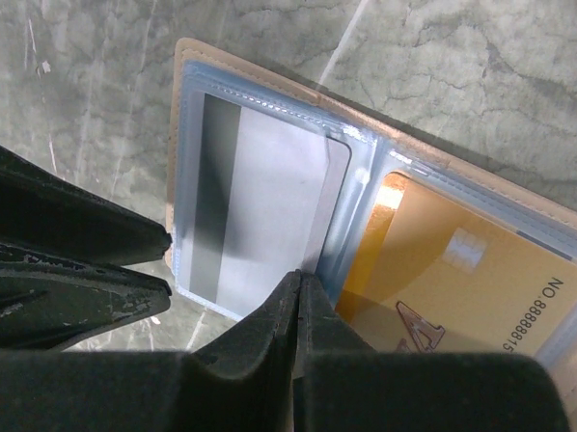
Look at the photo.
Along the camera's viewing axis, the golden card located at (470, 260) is 4 inches out.
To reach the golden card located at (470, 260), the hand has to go right.
